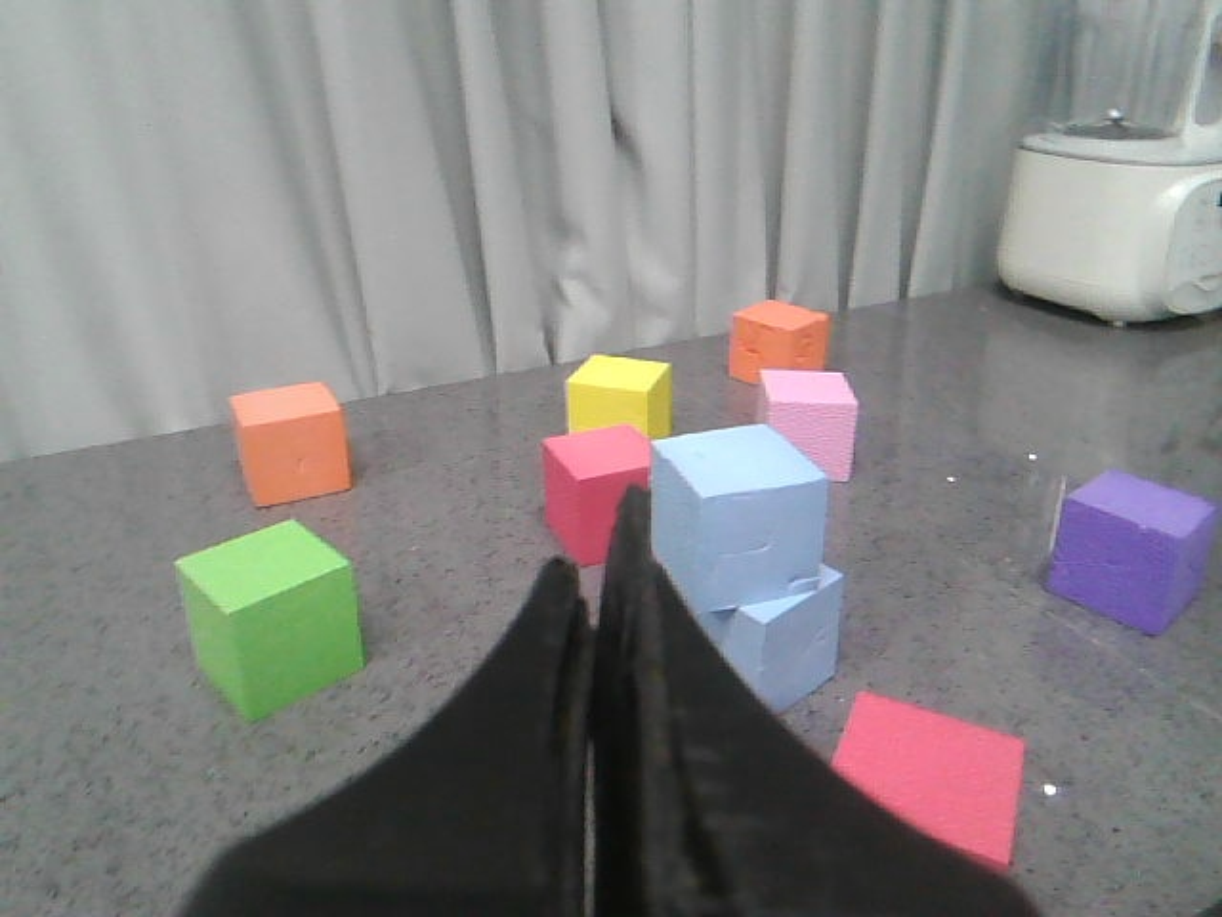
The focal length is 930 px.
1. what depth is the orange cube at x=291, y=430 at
61.2cm
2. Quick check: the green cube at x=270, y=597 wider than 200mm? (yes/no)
no
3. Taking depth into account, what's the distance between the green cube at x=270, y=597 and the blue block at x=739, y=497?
21.5cm
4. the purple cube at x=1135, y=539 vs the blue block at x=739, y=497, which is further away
the purple cube
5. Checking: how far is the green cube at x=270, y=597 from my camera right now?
42.3cm
